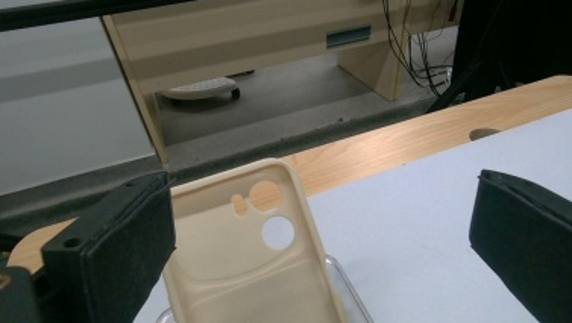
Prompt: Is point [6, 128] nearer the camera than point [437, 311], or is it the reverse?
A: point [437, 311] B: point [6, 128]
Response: A

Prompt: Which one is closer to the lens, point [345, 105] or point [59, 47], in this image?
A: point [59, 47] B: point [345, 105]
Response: A

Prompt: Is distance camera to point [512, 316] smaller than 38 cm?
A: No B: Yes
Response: B

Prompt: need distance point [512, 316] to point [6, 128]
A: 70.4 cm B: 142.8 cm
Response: B

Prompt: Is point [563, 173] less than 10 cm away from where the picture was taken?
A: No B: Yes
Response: A

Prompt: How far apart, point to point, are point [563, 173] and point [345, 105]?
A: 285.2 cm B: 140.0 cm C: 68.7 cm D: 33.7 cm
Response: B

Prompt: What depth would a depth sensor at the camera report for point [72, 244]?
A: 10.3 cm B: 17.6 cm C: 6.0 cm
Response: C

